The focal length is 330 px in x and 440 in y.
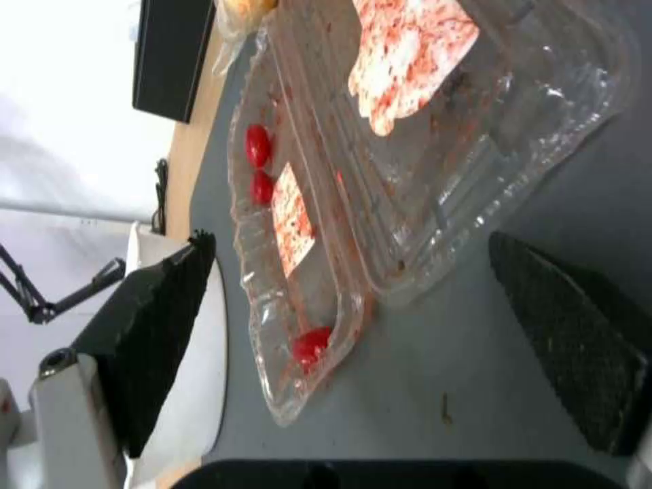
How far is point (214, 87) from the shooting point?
1.578 feet

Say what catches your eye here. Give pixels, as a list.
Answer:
- clear hinged tray [408,170]

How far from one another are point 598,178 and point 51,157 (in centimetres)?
96.8

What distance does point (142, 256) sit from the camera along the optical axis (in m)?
0.331

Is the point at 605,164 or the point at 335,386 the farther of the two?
the point at 335,386

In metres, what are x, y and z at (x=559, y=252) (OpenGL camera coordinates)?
(0.076, -0.003, -0.107)

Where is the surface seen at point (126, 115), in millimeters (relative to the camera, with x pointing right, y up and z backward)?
(-440, 207, -726)

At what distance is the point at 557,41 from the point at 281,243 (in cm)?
17.4

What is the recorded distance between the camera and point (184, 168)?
0.631 meters

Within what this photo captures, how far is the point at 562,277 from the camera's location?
0.271 feet

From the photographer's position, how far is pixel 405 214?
0.531 feet

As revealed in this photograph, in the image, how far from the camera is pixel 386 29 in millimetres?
153

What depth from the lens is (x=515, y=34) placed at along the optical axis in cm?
12.3

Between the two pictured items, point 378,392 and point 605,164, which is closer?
point 605,164

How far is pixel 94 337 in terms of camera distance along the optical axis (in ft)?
0.243

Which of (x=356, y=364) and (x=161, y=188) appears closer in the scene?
(x=356, y=364)

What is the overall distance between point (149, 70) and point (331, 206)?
19.05 inches
